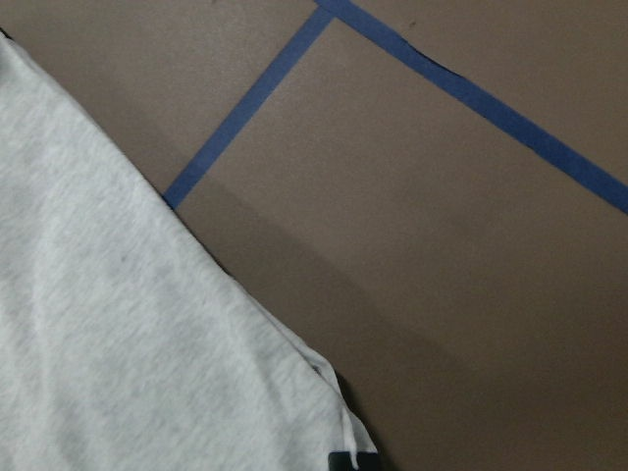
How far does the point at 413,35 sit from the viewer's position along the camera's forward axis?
20.6 cm

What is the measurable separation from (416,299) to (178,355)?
4.17 inches

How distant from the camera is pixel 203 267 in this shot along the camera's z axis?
0.20 meters

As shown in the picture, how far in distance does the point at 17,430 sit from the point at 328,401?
0.504ft

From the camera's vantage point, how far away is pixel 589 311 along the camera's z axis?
0.575 ft

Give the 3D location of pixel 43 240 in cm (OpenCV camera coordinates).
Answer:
(-13.6, 0.3, 22.7)

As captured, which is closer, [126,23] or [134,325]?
[134,325]

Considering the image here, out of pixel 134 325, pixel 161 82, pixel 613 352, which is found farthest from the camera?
pixel 161 82

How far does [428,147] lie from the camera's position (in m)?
0.20

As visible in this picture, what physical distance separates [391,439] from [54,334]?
0.530ft

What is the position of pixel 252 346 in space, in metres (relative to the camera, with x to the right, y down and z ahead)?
(-0.026, 0.047, 0.190)

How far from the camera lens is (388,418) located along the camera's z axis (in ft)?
0.60

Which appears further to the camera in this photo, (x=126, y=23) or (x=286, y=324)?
(x=126, y=23)

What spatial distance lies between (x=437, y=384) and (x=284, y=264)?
0.08m

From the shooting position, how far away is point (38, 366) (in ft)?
0.71

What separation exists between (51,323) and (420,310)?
17.3cm

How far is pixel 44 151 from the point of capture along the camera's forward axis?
9.25 inches

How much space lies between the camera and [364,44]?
210 mm

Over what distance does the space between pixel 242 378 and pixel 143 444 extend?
2.14 inches

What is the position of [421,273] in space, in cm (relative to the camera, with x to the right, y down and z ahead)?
(4.4, 1.6, 19.0)

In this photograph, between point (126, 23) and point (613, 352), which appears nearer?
point (613, 352)

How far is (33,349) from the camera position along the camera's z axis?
21.9cm

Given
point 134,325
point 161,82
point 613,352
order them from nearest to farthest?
point 613,352 < point 134,325 < point 161,82
